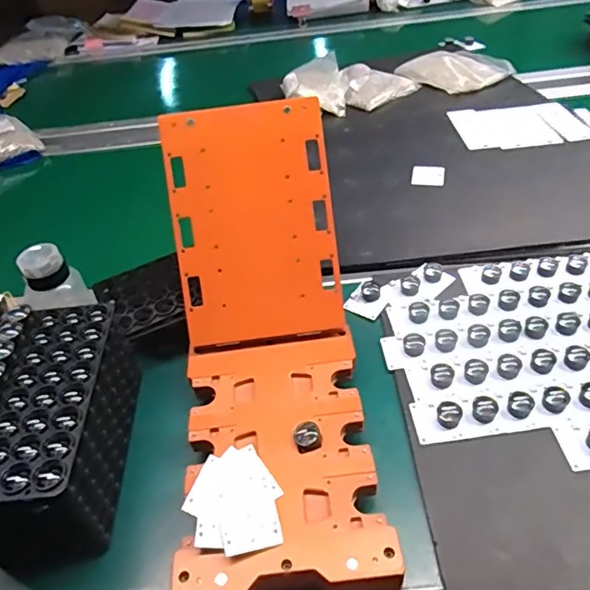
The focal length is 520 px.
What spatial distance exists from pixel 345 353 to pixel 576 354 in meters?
0.226

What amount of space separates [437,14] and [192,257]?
124.0 cm

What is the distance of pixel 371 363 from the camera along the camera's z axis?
543 millimetres

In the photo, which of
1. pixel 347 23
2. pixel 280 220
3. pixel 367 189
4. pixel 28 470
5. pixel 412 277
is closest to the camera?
pixel 28 470

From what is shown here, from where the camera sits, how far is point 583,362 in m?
0.513

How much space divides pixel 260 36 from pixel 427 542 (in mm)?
1318

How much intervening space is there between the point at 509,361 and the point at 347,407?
0.171m

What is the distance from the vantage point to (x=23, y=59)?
1320 millimetres

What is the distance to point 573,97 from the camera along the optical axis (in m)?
0.943

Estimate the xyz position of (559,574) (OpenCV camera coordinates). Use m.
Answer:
(0.199, 0.211, 0.395)

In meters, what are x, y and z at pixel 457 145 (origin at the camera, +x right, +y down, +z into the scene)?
(0.254, -0.235, 0.818)

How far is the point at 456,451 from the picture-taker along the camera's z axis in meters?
0.469

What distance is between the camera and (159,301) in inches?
22.11

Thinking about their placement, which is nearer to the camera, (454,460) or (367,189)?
(454,460)

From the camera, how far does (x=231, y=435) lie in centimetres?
46.5

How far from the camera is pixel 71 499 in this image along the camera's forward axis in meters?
0.375

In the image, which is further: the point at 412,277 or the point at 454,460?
the point at 412,277

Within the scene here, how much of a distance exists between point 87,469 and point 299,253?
0.273 metres

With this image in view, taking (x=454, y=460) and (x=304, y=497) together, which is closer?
(x=304, y=497)

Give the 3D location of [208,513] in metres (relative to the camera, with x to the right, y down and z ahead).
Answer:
(-0.067, 0.170, 0.400)

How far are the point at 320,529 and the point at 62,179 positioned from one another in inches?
33.70

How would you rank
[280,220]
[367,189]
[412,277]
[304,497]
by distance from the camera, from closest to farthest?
[304,497] < [280,220] < [412,277] < [367,189]

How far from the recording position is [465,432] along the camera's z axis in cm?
47.9
